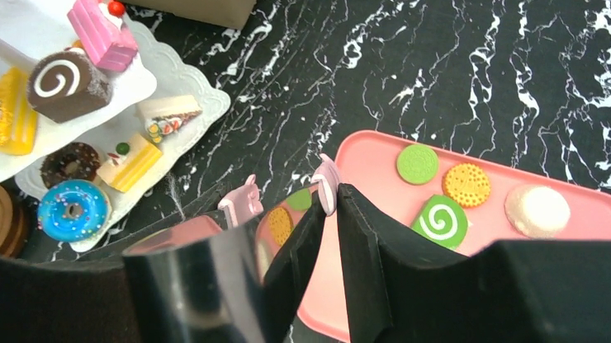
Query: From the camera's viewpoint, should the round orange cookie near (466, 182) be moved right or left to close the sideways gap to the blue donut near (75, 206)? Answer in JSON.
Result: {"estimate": "left"}
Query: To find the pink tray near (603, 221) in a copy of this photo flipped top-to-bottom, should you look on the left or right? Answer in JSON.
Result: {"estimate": "right"}
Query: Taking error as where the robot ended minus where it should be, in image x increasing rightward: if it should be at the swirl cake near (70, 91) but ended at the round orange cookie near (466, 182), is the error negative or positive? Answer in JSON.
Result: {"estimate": "positive"}
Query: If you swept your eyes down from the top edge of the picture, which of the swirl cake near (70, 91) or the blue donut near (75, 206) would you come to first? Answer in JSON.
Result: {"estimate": "the swirl cake"}
